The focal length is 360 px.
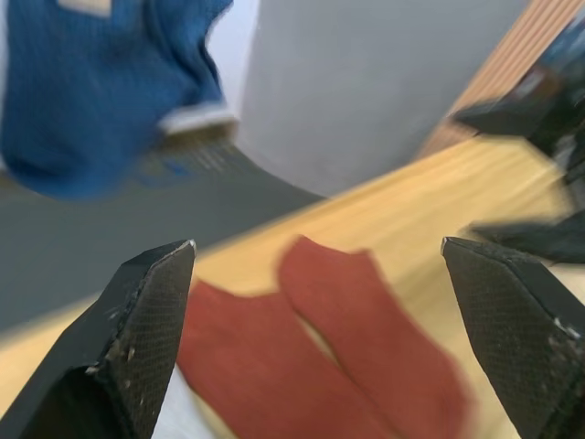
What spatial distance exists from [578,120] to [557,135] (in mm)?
12

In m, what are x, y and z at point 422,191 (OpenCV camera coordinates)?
(0.147, -0.029, 0.395)

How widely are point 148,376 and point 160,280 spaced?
0.019 meters

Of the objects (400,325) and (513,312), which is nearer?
(513,312)

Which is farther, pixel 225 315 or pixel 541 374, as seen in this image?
pixel 225 315

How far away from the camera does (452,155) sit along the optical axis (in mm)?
454

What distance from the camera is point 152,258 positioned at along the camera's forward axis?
80 millimetres

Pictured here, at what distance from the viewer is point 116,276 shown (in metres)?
0.073

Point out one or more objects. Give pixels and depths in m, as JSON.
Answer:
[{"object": "red socks", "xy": [348, 358], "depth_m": 0.256}]

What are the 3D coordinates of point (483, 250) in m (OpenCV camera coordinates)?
(0.047, 0.008, 0.086)

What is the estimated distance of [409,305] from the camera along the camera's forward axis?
0.990 ft

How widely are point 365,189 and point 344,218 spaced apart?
5.2 centimetres

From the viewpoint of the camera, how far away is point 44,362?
0.057 metres

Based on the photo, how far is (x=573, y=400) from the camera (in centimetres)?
5.6

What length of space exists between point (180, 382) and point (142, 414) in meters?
0.169

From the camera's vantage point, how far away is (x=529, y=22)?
0.403 meters

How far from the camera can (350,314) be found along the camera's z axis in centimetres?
27.8
